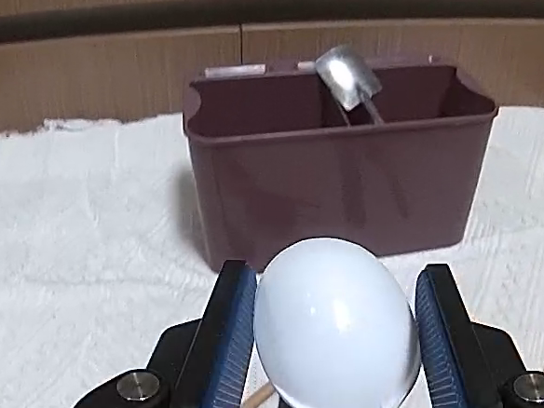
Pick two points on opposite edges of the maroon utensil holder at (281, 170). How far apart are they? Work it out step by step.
True size: about 17.6 cm
Edge pixels: (194, 176), (487, 140)
Apparent size = sqrt((487 - 194)^2 + (176 - 140)^2) = 295 px
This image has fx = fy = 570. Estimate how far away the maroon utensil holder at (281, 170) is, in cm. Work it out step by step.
Distance from the camera = focal length * true size / apparent size = 570 * 17.6 / 295 = 34.0 cm
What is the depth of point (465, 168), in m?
0.352
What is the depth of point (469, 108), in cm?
37.4
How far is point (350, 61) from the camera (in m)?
0.383
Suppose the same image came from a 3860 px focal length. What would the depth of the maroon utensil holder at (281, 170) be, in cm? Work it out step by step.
Distance from the camera = focal length * true size / apparent size = 3860 * 17.6 / 295 = 230.3 cm
